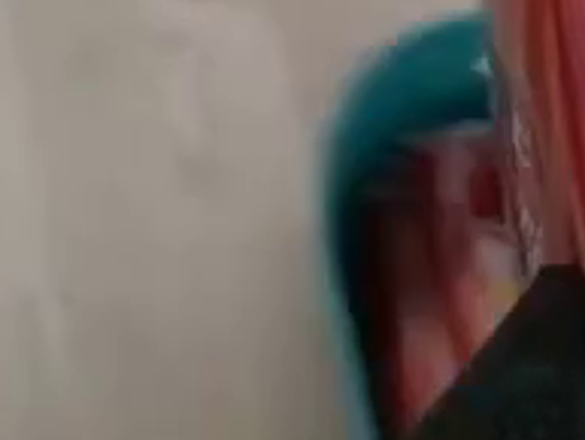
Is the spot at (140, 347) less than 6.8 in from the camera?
No.
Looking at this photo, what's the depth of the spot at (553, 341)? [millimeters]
It's 82 mm away.
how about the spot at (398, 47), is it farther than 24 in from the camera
No.
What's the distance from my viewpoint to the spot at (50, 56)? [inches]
About 14.4 in from the camera.
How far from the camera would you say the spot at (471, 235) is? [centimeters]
Close to 28.6 cm.
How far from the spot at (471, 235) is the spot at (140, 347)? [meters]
0.122 m or so.
